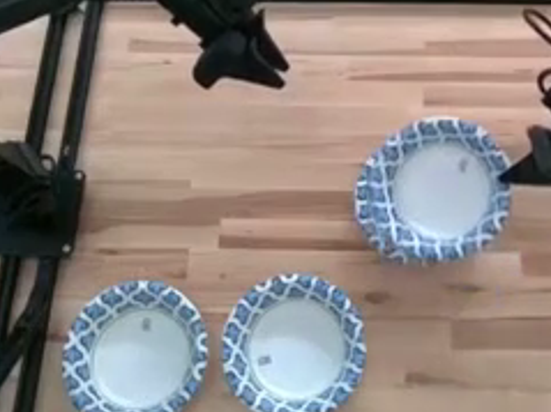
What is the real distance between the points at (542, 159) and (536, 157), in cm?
0.8
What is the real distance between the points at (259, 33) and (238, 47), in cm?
11.1
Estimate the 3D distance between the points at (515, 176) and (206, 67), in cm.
39.8
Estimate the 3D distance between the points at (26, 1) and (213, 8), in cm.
20.2
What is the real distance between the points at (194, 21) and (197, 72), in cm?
7.4
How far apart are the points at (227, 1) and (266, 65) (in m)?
0.09
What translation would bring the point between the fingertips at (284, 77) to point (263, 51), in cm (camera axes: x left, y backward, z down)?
2.6, -1.0, -3.2
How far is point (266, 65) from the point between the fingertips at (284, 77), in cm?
4.6
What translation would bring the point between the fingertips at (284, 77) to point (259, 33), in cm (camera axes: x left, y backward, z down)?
3.1, 0.0, -5.3
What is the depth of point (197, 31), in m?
0.84
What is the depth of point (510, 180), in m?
0.91
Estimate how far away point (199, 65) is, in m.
0.79
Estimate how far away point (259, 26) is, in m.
0.89
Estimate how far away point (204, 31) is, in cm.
83.8
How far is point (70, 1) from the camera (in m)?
0.74
